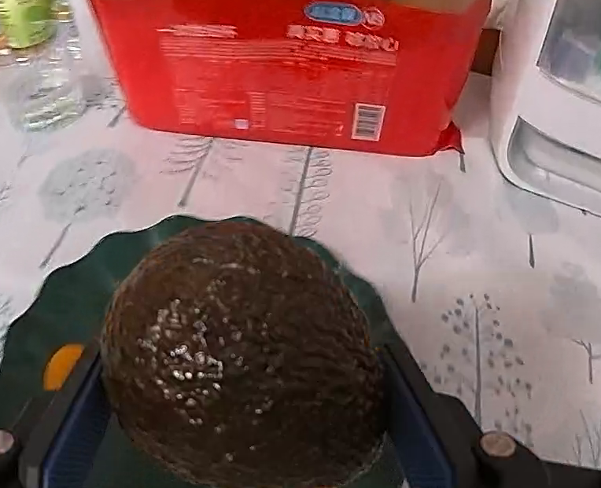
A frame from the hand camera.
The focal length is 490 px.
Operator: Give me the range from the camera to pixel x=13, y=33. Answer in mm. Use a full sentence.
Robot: The range from the camera to pixel x=13, y=33 is 439 mm.
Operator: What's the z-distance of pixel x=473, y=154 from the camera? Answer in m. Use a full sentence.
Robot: The distance between the lens and pixel x=473, y=154 is 0.402 m.
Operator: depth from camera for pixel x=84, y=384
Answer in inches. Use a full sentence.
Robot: In this image, the depth of pixel x=84, y=384 is roughly 3.6 in.
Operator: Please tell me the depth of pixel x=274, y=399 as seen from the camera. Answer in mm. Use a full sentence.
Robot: The range from the camera to pixel x=274, y=399 is 90 mm.
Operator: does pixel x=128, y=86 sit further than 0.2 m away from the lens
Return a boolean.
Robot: true
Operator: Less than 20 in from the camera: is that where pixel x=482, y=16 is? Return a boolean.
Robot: true
